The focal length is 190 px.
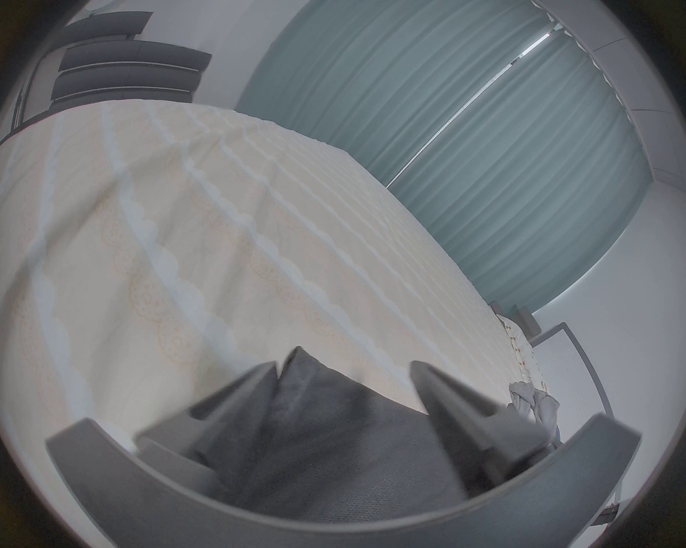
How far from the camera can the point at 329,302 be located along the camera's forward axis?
0.16 meters

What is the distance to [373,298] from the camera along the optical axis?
0.20 meters

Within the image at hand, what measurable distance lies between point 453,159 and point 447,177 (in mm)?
132

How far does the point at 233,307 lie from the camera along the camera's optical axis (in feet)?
0.34

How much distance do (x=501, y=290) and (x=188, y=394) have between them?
1.86 metres

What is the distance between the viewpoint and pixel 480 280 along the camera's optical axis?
1.28 m

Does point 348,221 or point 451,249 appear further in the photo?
point 451,249

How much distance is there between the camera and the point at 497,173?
0.91m

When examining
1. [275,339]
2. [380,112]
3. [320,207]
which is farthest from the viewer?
[380,112]

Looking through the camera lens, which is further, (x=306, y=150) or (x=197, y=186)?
(x=306, y=150)

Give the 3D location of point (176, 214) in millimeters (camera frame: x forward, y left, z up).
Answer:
(106, 124, 45)

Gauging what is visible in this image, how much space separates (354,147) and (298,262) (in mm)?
1357

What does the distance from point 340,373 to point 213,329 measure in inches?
3.38

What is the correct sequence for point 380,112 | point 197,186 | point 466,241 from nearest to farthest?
point 197,186 → point 380,112 → point 466,241

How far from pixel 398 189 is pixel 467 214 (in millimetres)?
522

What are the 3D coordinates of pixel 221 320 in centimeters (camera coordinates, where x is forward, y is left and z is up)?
(9.3, 6.8, -2.7)

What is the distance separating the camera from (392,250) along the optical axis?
34.4 cm

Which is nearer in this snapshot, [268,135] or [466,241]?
[268,135]

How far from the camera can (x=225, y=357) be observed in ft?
0.27

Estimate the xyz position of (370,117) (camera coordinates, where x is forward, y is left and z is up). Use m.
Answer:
(1.040, -0.199, 1.089)

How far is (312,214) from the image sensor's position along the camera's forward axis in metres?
0.24

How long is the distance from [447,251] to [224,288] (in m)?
1.47

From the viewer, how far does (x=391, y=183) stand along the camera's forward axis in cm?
120.6
